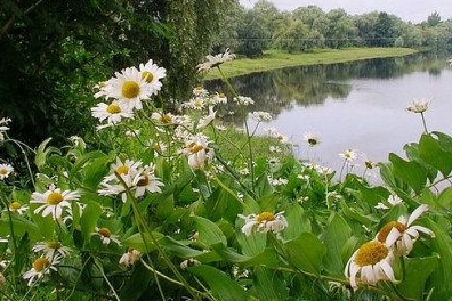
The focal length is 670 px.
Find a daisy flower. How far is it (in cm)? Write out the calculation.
Location: (403, 232)
Endpoints: (386, 244), (428, 209)
Apparent size = sqrt((428 - 386)^2 + (244 - 209)^2) = 55 px
Physical size ≈ 6.6 cm
Depth = focal length * physical size / apparent size = 670 * 6.6 / 55 = 80.4 cm
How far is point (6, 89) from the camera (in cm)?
118.0
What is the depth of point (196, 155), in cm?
86.7
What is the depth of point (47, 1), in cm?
118.2
